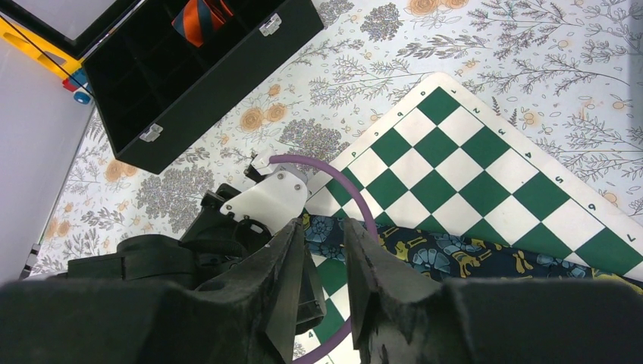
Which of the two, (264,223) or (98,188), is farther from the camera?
(98,188)

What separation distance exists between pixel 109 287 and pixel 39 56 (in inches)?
32.26

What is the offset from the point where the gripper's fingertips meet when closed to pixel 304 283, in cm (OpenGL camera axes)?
(-1.3, -5.0, -8.0)

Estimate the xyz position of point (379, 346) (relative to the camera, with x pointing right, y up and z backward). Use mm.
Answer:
(11, -32, -66)

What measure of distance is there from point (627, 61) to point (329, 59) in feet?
1.104

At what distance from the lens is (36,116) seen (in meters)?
0.629

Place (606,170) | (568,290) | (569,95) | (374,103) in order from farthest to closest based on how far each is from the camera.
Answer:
1. (374,103)
2. (569,95)
3. (606,170)
4. (568,290)

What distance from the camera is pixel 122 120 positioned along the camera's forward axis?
1.667 ft

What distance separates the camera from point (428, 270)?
1.105ft

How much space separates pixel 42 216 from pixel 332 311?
632mm

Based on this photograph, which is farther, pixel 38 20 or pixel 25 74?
pixel 25 74

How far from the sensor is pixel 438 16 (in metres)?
0.425

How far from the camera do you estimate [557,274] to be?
29.3 cm

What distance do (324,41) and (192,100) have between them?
20.9 cm

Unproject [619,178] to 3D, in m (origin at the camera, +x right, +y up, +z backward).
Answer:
(0.280, 0.007, -0.308)

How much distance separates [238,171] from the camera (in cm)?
47.1

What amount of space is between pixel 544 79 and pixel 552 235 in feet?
0.564

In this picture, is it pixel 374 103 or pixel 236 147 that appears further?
pixel 236 147

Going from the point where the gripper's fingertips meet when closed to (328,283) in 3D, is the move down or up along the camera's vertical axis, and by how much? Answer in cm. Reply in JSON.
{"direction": "down", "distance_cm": 9.5}

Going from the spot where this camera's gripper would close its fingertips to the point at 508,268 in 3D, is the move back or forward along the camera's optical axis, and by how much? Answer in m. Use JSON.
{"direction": "forward", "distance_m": 0.159}

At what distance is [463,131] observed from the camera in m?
0.372

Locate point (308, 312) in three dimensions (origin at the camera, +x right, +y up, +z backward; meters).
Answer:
(-0.012, -0.090, -0.233)

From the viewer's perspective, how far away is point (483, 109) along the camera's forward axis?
371 mm

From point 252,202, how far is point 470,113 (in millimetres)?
264

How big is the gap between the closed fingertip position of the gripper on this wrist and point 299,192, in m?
0.167

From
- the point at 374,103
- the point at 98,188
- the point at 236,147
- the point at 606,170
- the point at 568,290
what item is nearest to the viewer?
the point at 568,290

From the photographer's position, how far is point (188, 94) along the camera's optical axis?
44.4 centimetres
